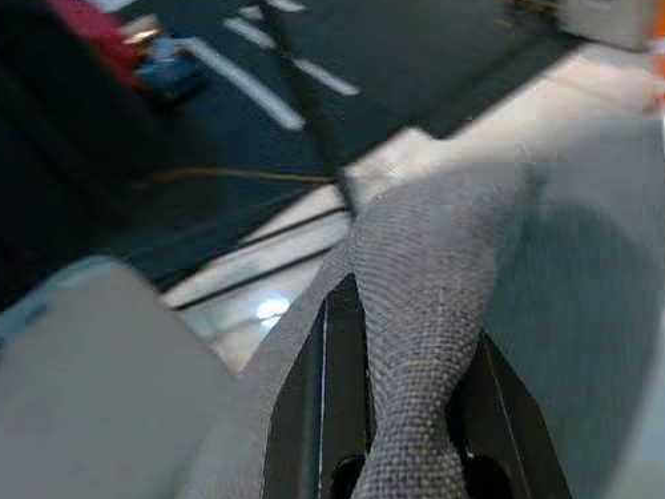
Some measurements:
(1) what is distance of the surface at <460, 292> to the camera
Use inches. Reply in plain English.
Solution: 3.1 inches.
(2) The surface at <599, 242> and the surface at <410, 301>: which one is nearer to the camera? Reply in plain English.
Solution: Pretty sure it's the surface at <410, 301>.
(3) Find the depth of the surface at <440, 248>. Use inches. Reply in plain English.
Solution: It's 3.3 inches away.
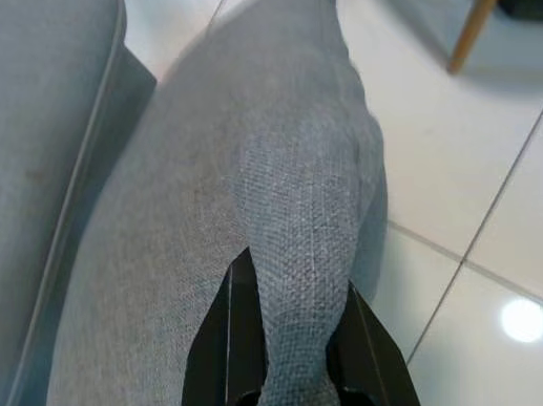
(4) what is distance of the surface at <125, 272> to the camera
Use inches. Reply in plain English.
Solution: 6.9 inches.
(5) The surface at <282, 113> and the surface at <75, 28>: which one is nearer to the camera? Reply in plain English.
Solution: Pretty sure it's the surface at <282, 113>.
(6) Find the depth of the surface at <441, 218>. Use inches. Reply in plain English.
Solution: It's 27.1 inches away.
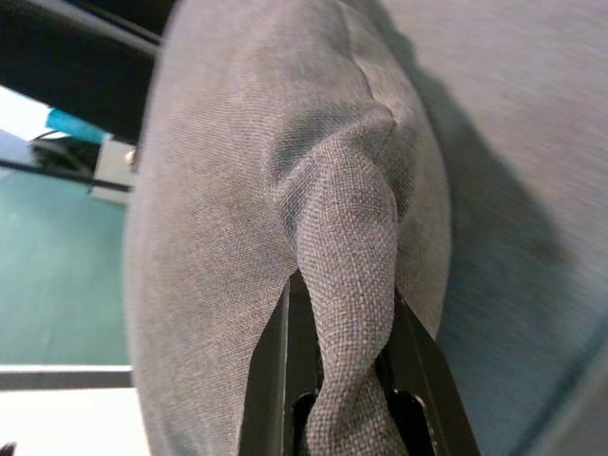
(7) what is distance of the surface at <180, 374> to the camera
Use inches. Reply in plain English.
Solution: 5.5 inches.
(8) The surface at <298, 103> and the surface at <282, 378>: which one is nearer to the camera? Reply in plain English.
Solution: Pretty sure it's the surface at <282, 378>.
(9) Find the depth of the surface at <328, 344>. Use inches. Reply in plain English.
Solution: It's 2.7 inches away.
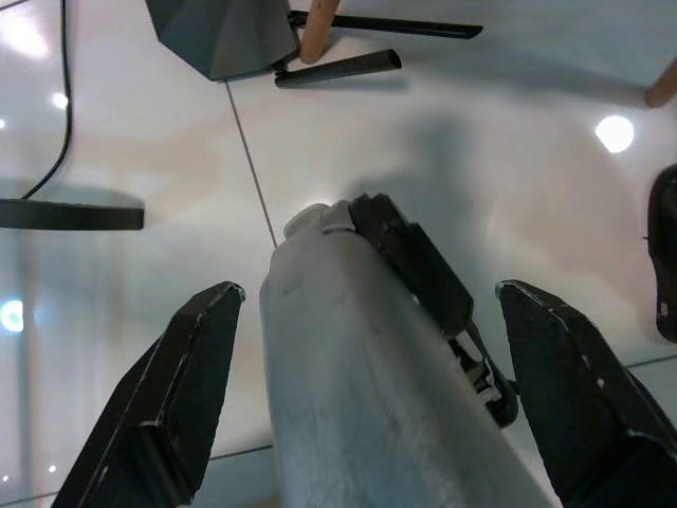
(10) what is distance of the surface at <165, 251> to the camera
Use inches. Reply in plain English.
Solution: 21.4 inches.
(11) The surface at <368, 121> and the surface at <388, 403>: which one is nearer to the camera? Reply in plain English.
Solution: Pretty sure it's the surface at <388, 403>.
(12) Find the depth of the surface at <450, 197>. Use inches. Reply in plain English.
Solution: It's 20.3 inches away.
